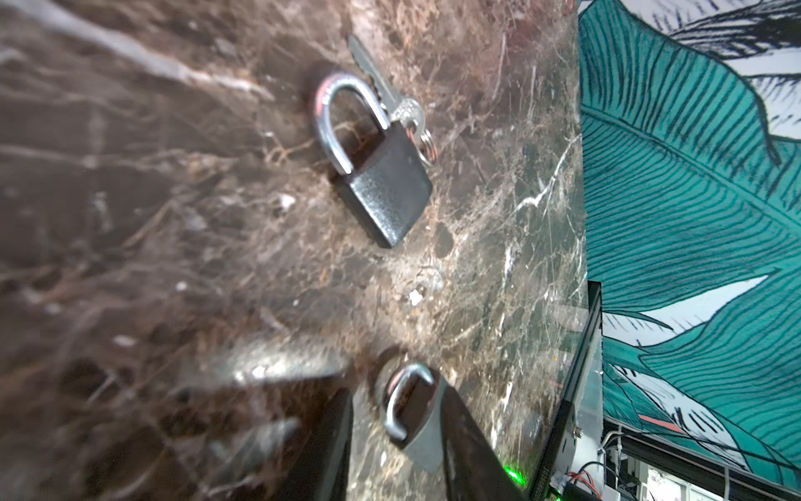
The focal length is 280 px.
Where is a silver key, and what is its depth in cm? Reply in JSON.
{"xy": [404, 110], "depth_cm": 10.6}
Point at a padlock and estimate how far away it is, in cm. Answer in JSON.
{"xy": [385, 190], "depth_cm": 9.1}
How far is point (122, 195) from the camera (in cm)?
5.6
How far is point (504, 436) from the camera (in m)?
0.202
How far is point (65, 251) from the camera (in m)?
0.051
